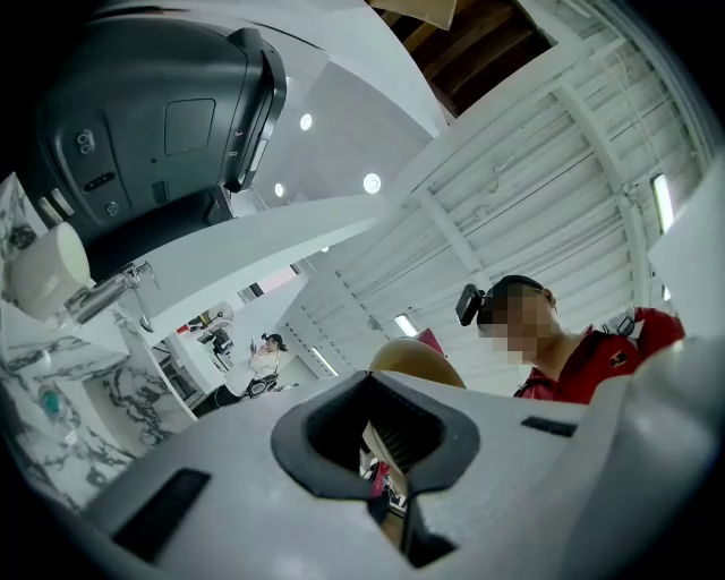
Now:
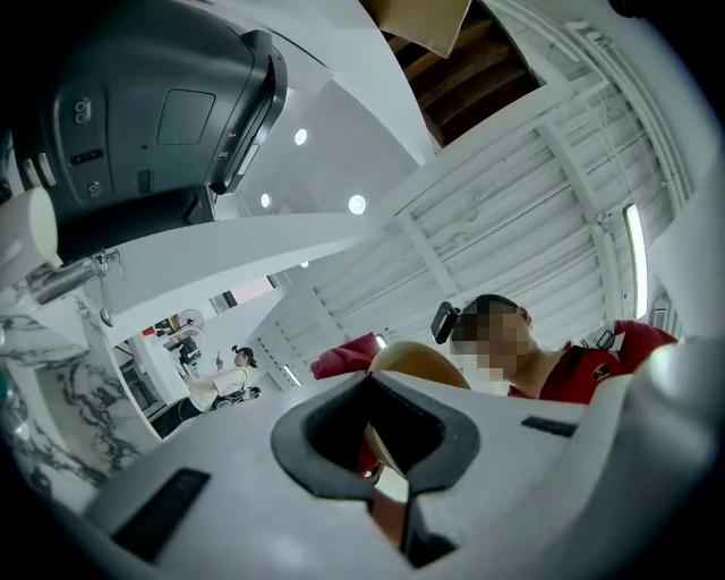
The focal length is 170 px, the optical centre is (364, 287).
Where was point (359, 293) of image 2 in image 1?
[381, 274]
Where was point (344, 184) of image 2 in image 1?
[357, 163]
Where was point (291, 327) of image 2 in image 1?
[317, 311]
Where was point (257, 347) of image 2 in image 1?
[286, 332]
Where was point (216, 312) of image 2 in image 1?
[244, 302]
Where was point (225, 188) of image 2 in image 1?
[240, 186]
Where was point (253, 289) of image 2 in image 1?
[276, 278]
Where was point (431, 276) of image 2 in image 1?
[453, 253]
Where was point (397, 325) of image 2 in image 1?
[421, 303]
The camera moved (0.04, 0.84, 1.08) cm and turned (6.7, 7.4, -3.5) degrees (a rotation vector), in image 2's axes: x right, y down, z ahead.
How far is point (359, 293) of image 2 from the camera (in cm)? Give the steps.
Same point in image 1: (381, 274)
Lens distortion: small
With the camera's turn undone = (381, 274) rotated by (-6.7, -7.4, 3.5) degrees = (359, 294)
Shift in y = 294 - 293 = 1 px, too small to triangulate
Depth by eye ~ 245.7 cm
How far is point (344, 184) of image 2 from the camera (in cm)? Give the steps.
Same point in image 1: (357, 163)
Lens distortion: too large to triangulate
Depth by eye ~ 229.6 cm
